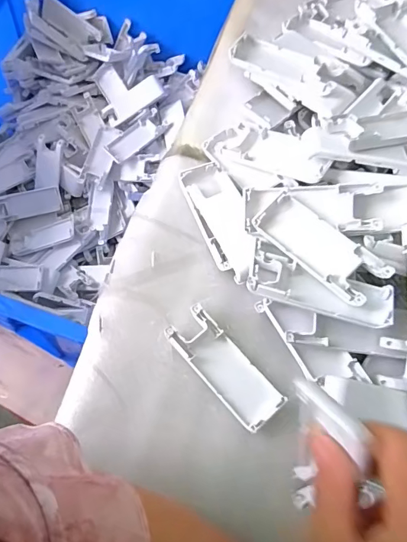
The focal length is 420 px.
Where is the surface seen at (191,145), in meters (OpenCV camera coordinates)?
(-0.017, -0.125, 0.436)

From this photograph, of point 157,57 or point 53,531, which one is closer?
point 53,531

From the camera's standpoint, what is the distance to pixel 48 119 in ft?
2.19

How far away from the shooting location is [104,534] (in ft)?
0.62

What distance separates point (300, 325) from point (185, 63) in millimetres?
519

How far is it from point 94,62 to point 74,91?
58 mm

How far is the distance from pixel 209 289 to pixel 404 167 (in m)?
0.18

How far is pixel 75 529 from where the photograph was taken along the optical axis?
180 mm

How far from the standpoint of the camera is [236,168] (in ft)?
1.35

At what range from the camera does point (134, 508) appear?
203mm

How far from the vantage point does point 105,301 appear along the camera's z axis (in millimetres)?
355

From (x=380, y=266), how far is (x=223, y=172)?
163mm

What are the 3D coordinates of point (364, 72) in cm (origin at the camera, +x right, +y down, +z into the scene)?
(15.0, -19.0, 45.1)

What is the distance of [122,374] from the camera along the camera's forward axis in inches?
13.28

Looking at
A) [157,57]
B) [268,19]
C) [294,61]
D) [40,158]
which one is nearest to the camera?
[294,61]

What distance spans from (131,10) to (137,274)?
50.1cm

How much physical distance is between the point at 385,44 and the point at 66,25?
1.598ft

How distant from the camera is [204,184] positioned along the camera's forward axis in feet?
1.34

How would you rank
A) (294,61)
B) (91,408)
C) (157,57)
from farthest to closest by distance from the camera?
(157,57), (294,61), (91,408)

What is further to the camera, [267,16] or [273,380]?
[267,16]

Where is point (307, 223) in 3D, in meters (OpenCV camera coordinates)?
(0.080, -0.037, 0.360)

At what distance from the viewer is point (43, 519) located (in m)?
0.17

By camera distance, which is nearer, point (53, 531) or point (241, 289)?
point (53, 531)
